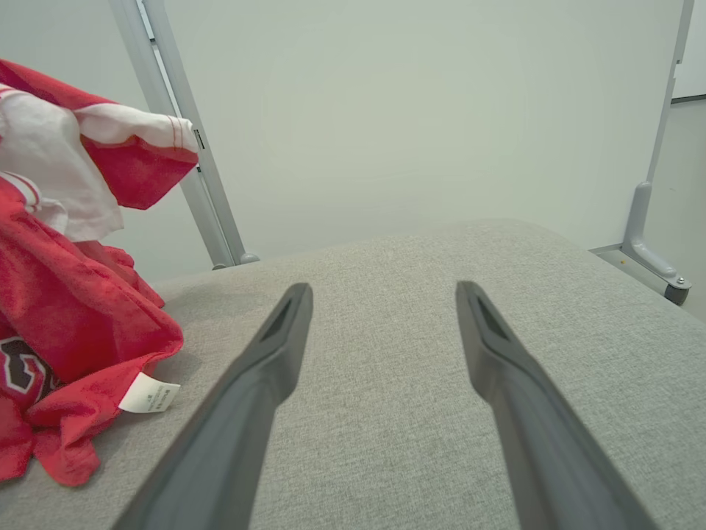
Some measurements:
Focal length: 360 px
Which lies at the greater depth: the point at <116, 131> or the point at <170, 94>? the point at <170, 94>
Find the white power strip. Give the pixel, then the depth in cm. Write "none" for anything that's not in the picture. none
